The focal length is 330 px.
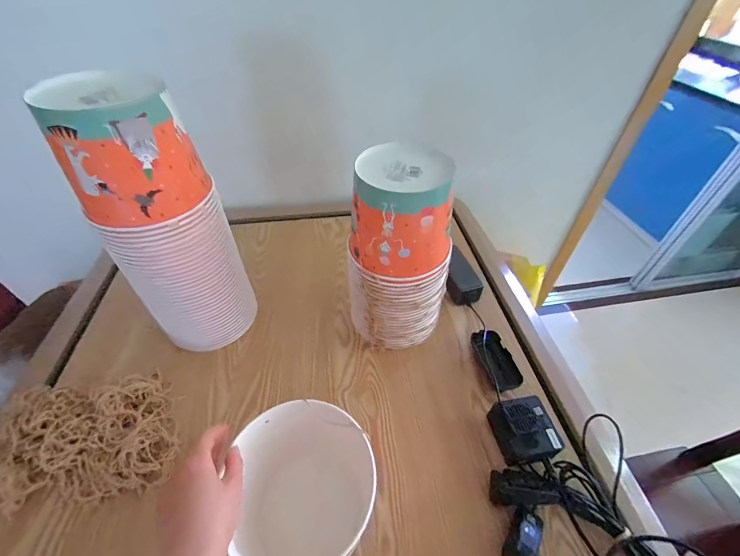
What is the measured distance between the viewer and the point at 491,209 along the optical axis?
1620 mm

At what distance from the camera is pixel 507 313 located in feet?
2.153

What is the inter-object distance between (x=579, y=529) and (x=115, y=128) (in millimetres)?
696

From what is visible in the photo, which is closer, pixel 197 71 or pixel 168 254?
pixel 168 254

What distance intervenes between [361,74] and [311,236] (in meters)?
0.390

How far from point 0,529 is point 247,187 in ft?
2.390

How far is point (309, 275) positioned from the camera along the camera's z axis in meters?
0.694

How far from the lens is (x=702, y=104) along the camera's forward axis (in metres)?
1.478

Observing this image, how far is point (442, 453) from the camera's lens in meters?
0.486

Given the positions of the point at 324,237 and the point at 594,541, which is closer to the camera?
the point at 594,541

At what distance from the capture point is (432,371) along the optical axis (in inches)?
22.26

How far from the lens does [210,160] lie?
832 millimetres

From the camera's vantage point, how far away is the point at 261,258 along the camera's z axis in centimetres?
73.8

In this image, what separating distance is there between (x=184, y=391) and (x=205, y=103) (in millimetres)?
648

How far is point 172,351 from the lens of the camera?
58.1 centimetres

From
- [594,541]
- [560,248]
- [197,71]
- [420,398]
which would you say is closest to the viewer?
[594,541]

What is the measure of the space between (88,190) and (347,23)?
0.629 m

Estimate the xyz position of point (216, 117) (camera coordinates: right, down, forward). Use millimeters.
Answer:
(-368, -385, 802)

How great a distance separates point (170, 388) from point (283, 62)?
72.8 cm

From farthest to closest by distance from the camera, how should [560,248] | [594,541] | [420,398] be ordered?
[560,248]
[420,398]
[594,541]

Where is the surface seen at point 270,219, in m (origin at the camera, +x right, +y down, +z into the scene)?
(-0.264, -0.155, 0.888)

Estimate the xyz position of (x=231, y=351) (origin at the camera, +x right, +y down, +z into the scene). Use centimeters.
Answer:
(-24.5, 13.0, 59.0)

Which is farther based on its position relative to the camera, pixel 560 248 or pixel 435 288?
pixel 560 248
